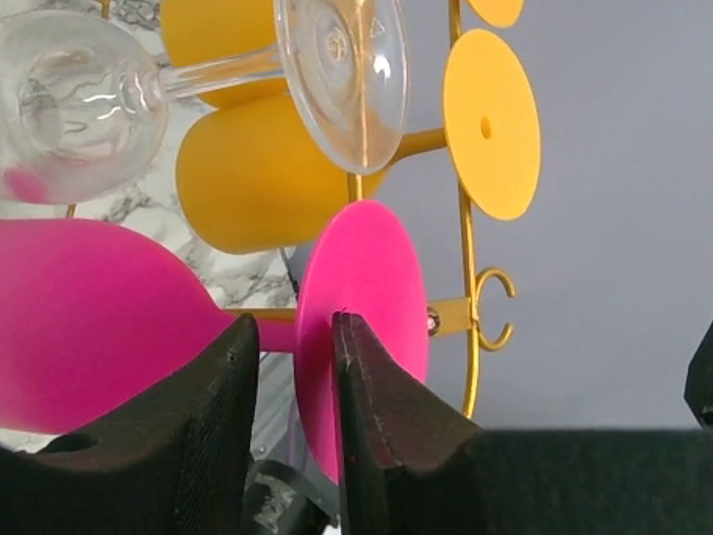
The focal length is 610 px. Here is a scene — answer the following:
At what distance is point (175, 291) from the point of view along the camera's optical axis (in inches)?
7.63

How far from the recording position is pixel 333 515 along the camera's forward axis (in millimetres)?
477

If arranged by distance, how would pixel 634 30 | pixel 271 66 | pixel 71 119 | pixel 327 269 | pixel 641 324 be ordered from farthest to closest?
pixel 641 324, pixel 634 30, pixel 71 119, pixel 271 66, pixel 327 269

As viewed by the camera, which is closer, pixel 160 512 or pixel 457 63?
pixel 160 512

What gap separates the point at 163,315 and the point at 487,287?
1.647 ft

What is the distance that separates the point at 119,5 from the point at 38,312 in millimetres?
410

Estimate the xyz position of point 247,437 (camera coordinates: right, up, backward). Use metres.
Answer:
(-0.021, -0.032, -0.117)

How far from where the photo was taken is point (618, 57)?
0.501 m

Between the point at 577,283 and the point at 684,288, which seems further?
the point at 577,283

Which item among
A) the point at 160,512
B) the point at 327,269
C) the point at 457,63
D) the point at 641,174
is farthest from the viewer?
the point at 641,174

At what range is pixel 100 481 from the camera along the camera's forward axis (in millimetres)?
42

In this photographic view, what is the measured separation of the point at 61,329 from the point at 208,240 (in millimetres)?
158

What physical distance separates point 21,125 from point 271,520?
342mm

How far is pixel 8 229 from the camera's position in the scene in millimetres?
207

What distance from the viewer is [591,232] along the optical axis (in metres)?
0.575

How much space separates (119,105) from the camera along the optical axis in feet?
0.674

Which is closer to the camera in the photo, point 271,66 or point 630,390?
point 271,66

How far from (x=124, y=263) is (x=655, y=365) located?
0.556 m

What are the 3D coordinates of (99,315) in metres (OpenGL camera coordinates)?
(-0.079, -0.015, -0.184)

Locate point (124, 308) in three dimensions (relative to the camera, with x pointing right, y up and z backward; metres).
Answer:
(-0.072, -0.013, -0.186)

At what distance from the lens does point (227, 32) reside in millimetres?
297

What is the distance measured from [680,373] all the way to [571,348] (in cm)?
9.9

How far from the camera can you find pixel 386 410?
0.086 meters
